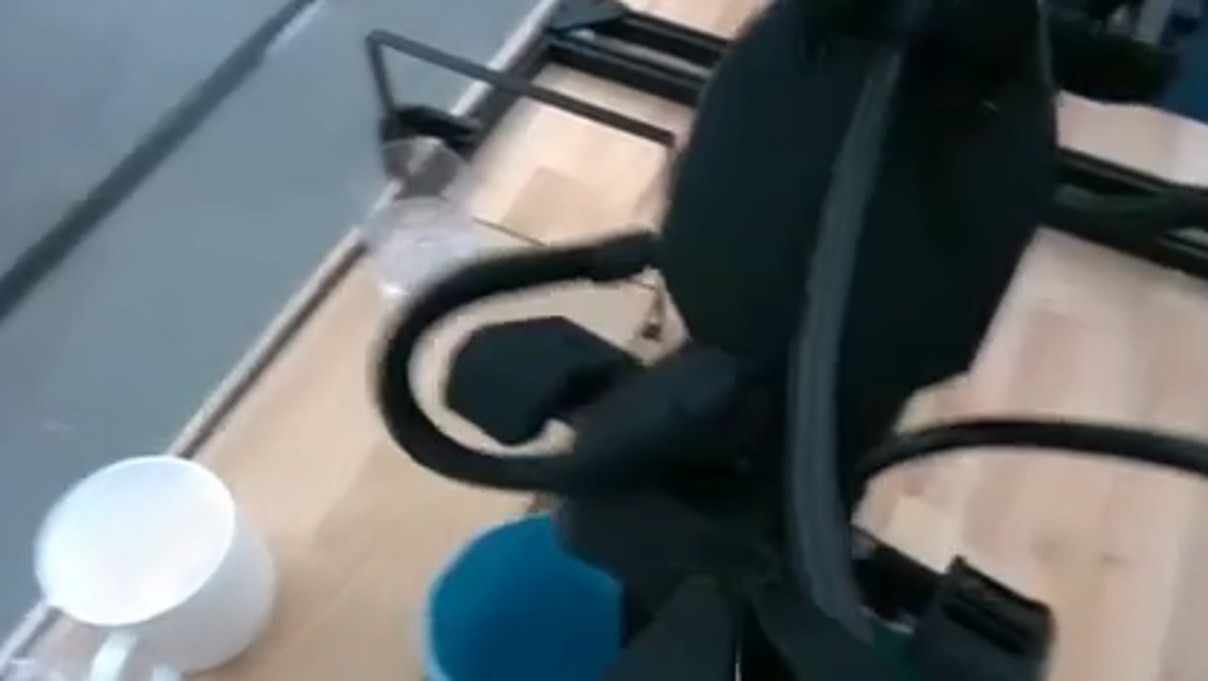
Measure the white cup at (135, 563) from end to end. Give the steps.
Real size ≈ 10.7 cm
Endpoints: (83, 483), (203, 668)
Apparent size = √((203 - 83)² + (668 - 483)²) = 221 px
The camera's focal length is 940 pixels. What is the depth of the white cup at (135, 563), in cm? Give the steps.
Depth = focal length · real size / apparent size = 940 · 10.7 / 221 = 45.5 cm
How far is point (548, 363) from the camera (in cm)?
26.3
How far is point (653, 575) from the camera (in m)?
0.203
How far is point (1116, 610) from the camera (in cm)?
57.7
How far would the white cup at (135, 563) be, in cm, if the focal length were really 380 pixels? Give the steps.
Depth = focal length · real size / apparent size = 380 · 10.7 / 221 = 18.4 cm
